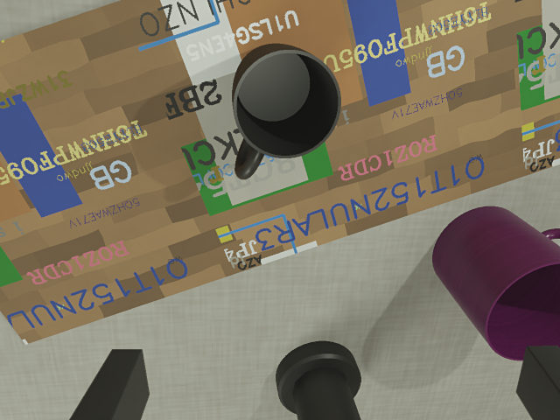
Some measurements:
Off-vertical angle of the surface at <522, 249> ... 1 degree
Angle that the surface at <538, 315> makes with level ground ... 89 degrees
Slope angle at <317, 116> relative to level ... 86 degrees
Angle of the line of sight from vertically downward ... 27 degrees
